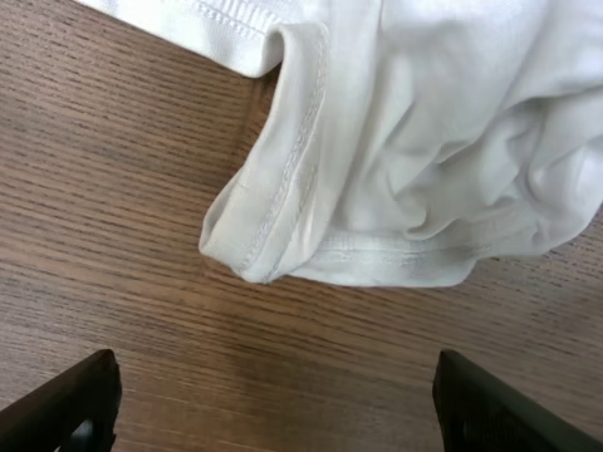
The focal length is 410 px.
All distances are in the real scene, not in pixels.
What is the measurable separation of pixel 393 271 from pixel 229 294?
0.06 metres

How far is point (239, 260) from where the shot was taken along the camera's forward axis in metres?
0.14

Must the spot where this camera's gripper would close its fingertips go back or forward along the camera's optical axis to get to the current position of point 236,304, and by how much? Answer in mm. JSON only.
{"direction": "forward", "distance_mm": 55}

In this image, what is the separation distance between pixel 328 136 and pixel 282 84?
22 mm

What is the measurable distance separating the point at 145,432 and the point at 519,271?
0.16 m

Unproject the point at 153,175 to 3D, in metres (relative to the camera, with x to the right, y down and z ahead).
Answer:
(-0.050, -0.017, 0.135)

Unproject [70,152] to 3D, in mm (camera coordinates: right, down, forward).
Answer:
(-76, -24, 129)

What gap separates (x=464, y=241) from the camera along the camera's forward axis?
151 millimetres

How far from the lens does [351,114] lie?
130 mm

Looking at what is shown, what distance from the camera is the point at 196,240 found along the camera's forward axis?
0.466ft

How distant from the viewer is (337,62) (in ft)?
0.42

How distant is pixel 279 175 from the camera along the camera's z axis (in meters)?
0.13

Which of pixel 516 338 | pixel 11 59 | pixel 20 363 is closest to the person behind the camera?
pixel 11 59

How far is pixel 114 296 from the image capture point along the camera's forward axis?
0.14 m

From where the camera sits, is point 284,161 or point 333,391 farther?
point 333,391

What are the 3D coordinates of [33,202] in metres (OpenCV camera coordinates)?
(-0.090, -0.008, 0.132)

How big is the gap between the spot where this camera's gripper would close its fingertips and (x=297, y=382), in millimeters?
72

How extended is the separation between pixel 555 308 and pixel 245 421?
0.13 meters

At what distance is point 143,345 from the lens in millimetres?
149

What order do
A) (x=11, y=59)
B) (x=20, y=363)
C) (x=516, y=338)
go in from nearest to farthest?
(x=11, y=59)
(x=20, y=363)
(x=516, y=338)

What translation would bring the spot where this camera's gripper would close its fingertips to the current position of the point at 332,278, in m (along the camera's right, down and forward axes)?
(0.017, -0.015, 0.054)

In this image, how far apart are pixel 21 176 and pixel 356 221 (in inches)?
4.46

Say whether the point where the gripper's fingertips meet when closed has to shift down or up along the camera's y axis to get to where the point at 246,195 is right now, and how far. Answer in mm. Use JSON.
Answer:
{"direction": "up", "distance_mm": 44}

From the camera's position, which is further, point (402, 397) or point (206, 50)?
point (402, 397)

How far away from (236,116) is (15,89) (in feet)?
0.23

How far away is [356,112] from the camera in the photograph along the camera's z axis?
130 mm

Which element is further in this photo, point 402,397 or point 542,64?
point 402,397
